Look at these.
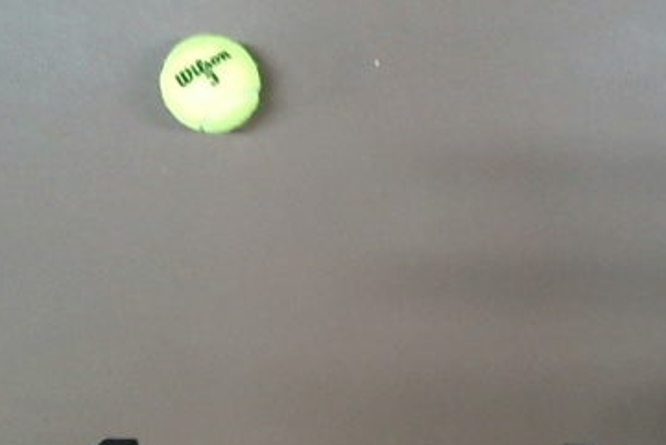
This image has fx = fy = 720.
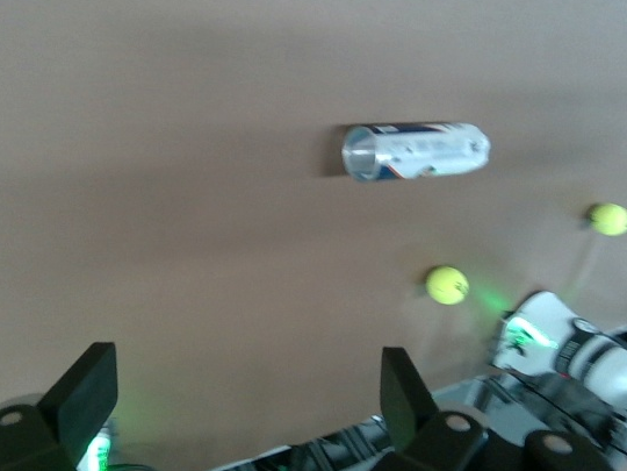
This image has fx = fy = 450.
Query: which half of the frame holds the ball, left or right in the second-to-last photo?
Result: left
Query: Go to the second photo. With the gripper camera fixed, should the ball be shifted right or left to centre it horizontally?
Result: left
